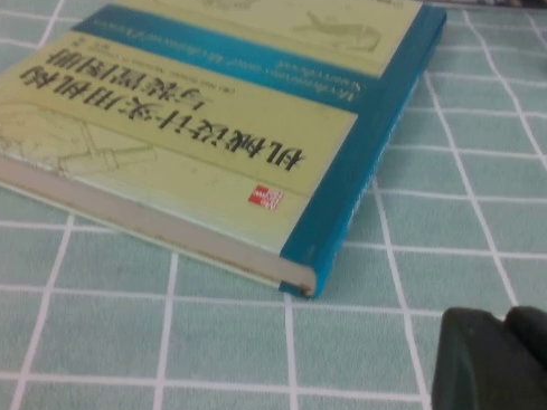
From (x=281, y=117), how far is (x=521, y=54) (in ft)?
0.752

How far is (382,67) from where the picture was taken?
41.1 cm

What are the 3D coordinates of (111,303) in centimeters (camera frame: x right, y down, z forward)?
(-6.7, 4.1, 27.6)

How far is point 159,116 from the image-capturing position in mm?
345

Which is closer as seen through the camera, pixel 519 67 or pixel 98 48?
pixel 98 48

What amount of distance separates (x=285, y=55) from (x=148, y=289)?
18.8 cm

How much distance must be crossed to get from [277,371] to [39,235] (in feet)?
0.412

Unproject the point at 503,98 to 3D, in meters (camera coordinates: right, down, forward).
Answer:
(0.146, -0.068, 0.445)

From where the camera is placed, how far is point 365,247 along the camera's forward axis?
321mm

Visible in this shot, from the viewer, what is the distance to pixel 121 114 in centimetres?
34.3

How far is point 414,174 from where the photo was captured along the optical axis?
0.370m

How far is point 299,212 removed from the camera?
0.300 metres

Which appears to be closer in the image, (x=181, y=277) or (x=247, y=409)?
(x=247, y=409)

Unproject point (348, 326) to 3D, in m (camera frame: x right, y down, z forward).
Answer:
(0.031, 0.050, 0.281)

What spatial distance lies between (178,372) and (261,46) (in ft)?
0.752

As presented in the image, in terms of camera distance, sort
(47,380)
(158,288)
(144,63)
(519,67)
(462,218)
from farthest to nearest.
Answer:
(519,67)
(144,63)
(462,218)
(158,288)
(47,380)

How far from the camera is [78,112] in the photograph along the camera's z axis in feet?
1.118

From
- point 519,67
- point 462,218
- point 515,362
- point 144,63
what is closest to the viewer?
point 515,362

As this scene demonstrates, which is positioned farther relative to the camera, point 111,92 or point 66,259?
point 111,92

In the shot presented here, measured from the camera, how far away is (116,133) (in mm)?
330

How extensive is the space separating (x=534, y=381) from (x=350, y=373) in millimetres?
176

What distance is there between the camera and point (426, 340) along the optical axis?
0.281 m

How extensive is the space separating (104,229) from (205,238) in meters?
0.052
